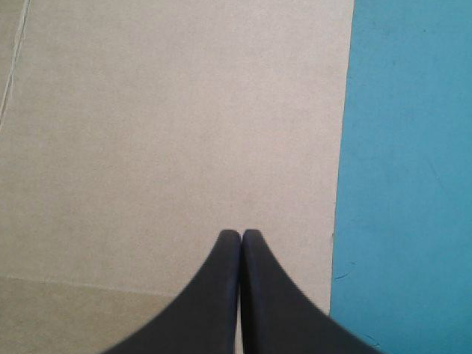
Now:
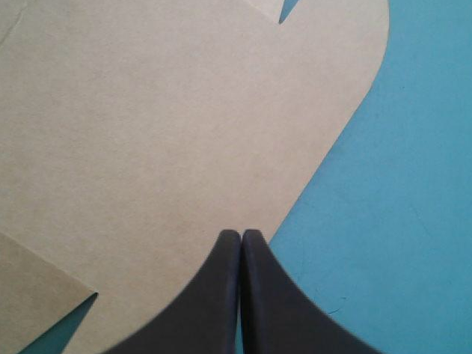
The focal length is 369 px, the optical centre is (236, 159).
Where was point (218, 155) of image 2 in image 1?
[216, 108]
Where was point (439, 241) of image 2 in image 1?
[457, 201]
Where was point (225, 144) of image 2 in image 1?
[223, 96]
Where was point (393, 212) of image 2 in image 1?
[409, 171]
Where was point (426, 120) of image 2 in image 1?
[448, 68]
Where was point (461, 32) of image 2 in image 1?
out of view
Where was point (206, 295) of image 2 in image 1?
on the gripper
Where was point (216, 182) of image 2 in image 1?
[214, 138]
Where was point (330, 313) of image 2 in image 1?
[338, 278]
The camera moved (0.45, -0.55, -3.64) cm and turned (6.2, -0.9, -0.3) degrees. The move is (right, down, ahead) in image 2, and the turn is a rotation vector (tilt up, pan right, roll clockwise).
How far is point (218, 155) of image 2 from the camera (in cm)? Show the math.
Same point in image 1: (216, 108)
Lens distortion: small
Without the rotation = (216, 108) rotated by (-6.2, 0.9, 0.3) degrees = (222, 148)
Disparity in y = 148 - 155 = -7 px, too small to triangulate
Depth ≈ 35.1 cm
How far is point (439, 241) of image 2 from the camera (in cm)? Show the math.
Same point in image 1: (457, 201)
Lens distortion: small
Without the rotation = (457, 201) rotated by (-6.2, 0.9, 0.3) degrees = (469, 244)
Disparity in x = 469 - 439 = 30 px
Pixels from centre = 469 - 236 = 233 px
Depth = (focal length · move right - pixels from centre · move ahead) / disparity = (369 · 0.45 - 233 · (-3.64)) / 30 = (166.05 - (-848.12)) / 30 = 1014.17 / 30 = 33.8 cm
